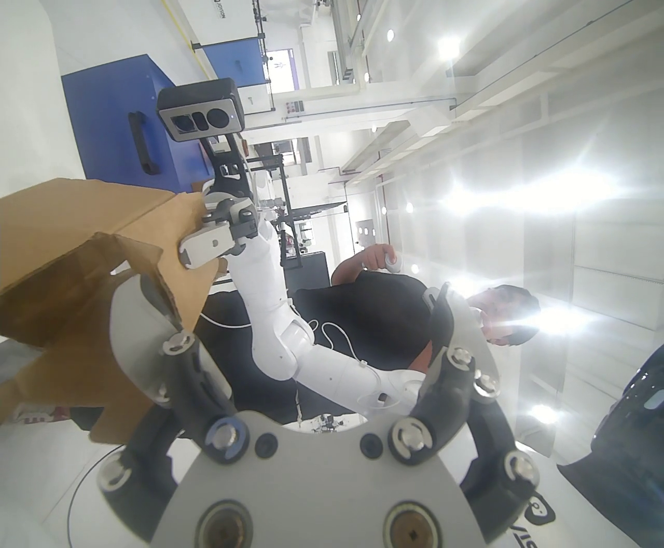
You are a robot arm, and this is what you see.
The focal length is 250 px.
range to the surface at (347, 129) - 21 feet.
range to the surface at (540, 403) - 15 feet.
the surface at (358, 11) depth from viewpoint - 16 feet.
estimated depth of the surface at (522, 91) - 15 feet.
